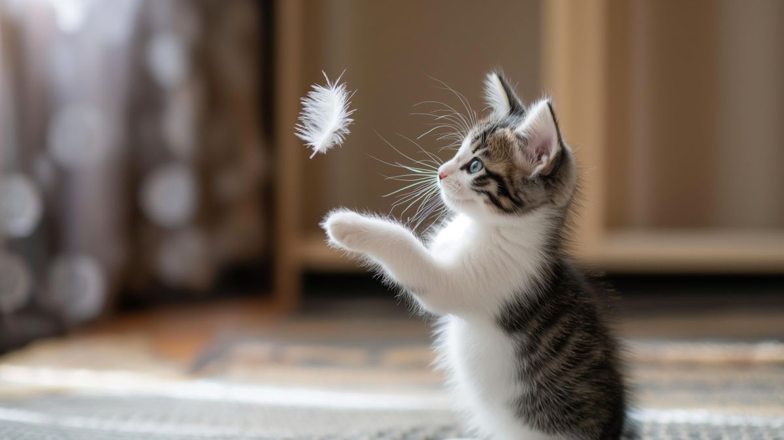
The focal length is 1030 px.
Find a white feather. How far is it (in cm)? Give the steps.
Pixel: (325, 116)
Endpoints: (311, 157), (344, 70)
Span in the image = √((344 − 311)² + (157 − 70)²) = 93 px
Real span ≈ 5.0 cm
Depth = focal length × real span / span in the image = 1030 × 5.0 / 93 = 55.4 cm
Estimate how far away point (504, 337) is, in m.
0.56
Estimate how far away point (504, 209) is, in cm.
56.9
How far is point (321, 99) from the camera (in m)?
0.55
